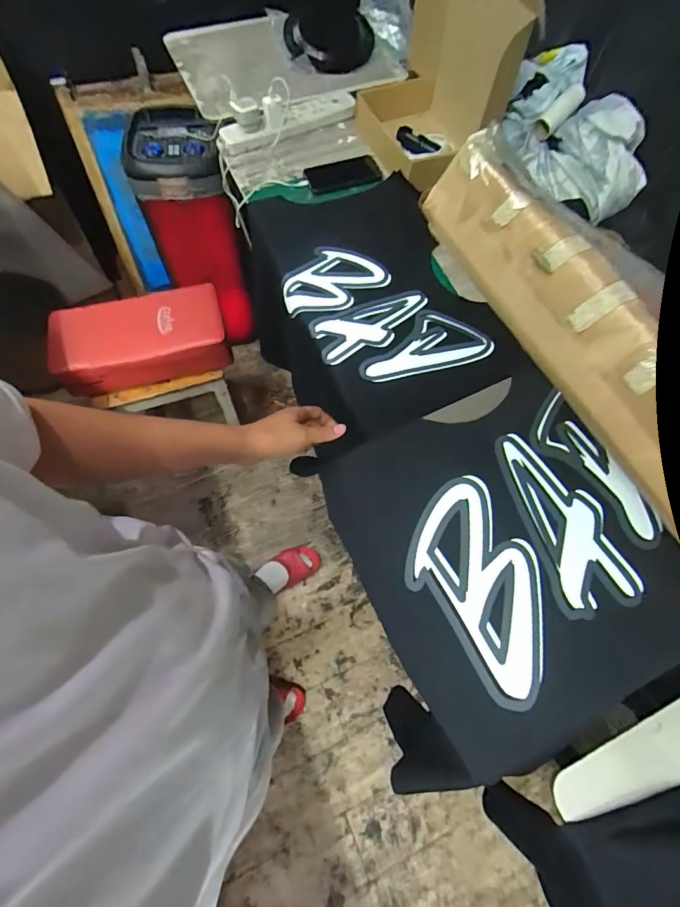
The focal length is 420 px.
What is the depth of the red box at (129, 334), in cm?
104.2
